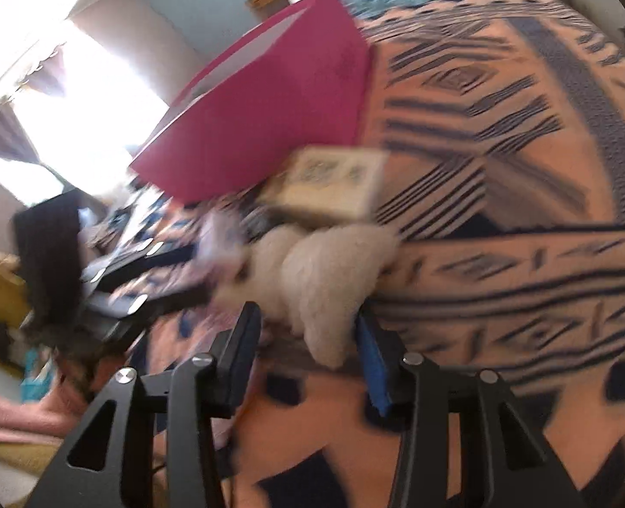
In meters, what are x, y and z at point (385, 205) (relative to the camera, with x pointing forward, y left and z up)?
(0.160, -0.046, 0.030)

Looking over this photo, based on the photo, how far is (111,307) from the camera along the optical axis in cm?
13.3

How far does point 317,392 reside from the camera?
0.13 m

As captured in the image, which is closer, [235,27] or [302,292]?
[302,292]

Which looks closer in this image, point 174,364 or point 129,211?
point 174,364

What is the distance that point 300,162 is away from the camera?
0.17 m

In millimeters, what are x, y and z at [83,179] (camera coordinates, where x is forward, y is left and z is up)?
(1617, 2005, 631)

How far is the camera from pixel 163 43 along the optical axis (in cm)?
169.4

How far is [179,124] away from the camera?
0.19 m

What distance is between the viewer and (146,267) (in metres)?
0.20

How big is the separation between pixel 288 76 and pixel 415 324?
0.501 feet

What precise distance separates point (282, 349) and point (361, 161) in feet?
0.41

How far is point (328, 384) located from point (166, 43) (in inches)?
120.16

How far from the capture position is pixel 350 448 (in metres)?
0.10

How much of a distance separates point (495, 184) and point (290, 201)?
4.93 inches

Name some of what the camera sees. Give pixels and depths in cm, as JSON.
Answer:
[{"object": "cream plush toy", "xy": [328, 274], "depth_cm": 10.9}, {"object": "tan box", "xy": [328, 183], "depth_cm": 15.4}]

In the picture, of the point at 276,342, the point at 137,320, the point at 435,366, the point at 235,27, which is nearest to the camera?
the point at 435,366

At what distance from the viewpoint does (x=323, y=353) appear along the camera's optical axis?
0.11 meters
